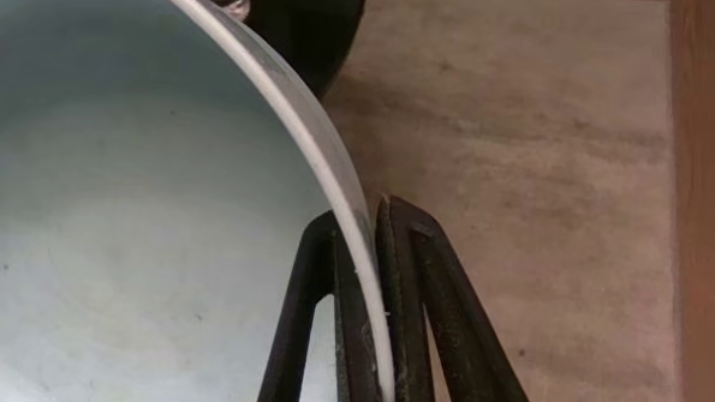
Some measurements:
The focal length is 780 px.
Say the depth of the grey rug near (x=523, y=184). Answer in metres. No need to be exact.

1.18

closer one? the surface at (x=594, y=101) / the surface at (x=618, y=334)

surface at (x=618, y=334)

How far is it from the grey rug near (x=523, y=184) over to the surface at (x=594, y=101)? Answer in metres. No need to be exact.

0.25

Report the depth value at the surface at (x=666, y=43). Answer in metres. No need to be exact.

1.46

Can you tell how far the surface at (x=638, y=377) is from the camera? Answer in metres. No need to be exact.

0.95

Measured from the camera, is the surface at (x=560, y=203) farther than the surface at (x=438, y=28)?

no

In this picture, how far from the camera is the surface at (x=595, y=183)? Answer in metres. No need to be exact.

1.19

